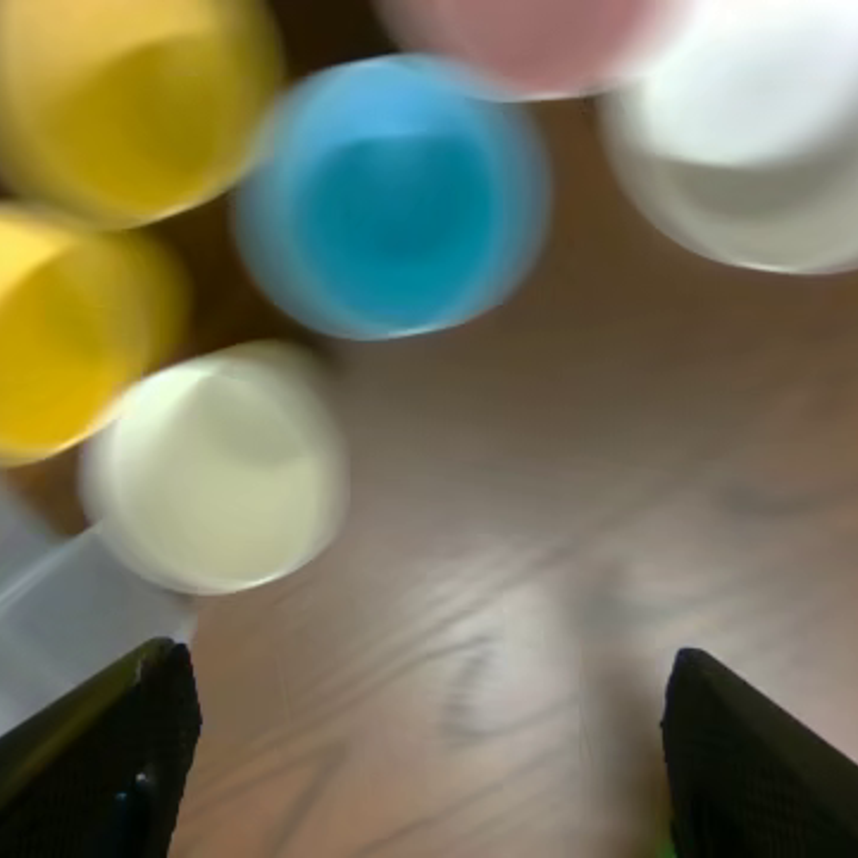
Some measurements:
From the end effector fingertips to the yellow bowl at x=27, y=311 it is 213 mm.
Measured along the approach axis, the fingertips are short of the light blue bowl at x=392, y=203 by 182 mm.
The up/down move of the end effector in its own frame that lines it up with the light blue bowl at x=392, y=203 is 33 mm up.
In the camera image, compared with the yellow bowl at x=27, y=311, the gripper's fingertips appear lower.
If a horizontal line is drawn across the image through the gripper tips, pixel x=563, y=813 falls below it.
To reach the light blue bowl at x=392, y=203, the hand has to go left.
